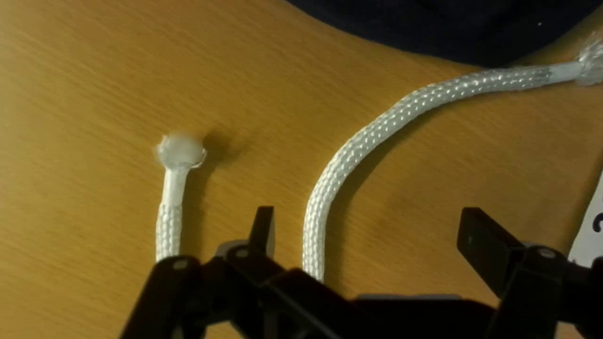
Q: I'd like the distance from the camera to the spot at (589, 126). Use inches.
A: 8.3 in
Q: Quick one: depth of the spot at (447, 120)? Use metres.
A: 0.204 m
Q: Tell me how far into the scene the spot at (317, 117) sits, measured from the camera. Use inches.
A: 7.8 in
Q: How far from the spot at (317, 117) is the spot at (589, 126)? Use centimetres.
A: 16.6 cm
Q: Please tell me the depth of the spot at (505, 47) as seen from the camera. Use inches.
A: 7.2 in
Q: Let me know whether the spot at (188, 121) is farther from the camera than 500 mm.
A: no
